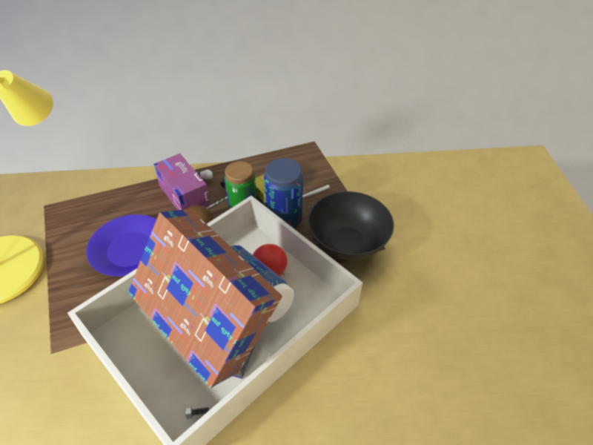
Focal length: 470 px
How far does the camera sit from the jar at (239,182) in cm? Digits only.

97.6

Is the bolt at (195,411) farther from the camera than the box at (181,182)? True or false?

false

Please report the distance between the lens and the bowl at (350,225). Report lengths in cm. Digits only.

101.6

Estimate the distance from the camera to point (188,334). Report lengths in cm. Digits only.

70.8

What's the z-distance of point (45,214) from the camera in cm? Digits only.

103.4

